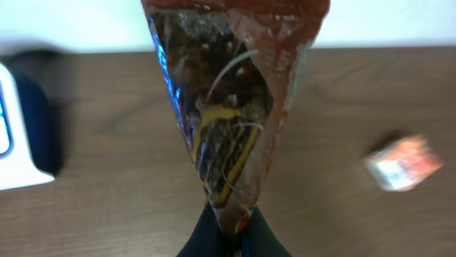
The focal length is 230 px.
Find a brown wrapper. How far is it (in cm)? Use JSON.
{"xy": [233, 43], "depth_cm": 6.1}
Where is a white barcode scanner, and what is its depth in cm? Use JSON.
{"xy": [29, 168], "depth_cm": 21.8}
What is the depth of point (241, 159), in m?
0.065
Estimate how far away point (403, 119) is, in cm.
38.7
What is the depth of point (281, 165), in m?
0.328
